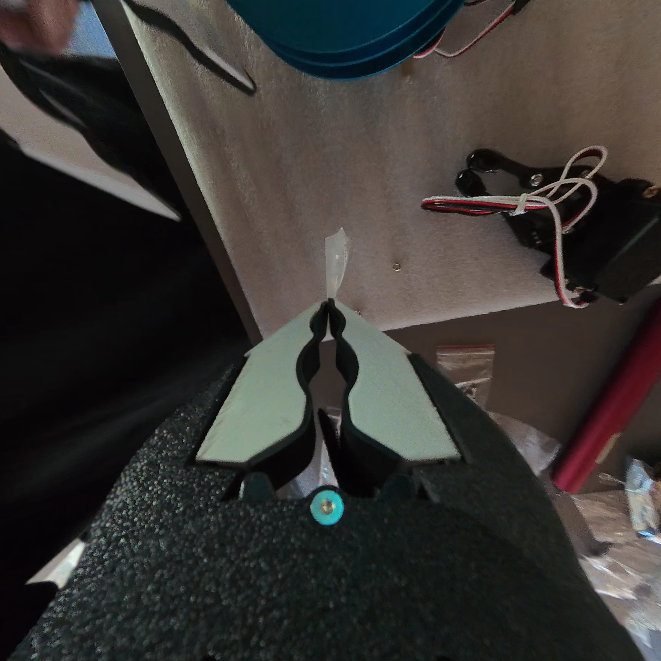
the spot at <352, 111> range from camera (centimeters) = 16.8
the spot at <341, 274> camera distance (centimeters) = 15.8
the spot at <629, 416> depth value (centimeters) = 18.8
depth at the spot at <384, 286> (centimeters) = 20.7
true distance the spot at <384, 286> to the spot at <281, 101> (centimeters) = 13.6
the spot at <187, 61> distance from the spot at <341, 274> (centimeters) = 17.2
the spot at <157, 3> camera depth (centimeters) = 11.3
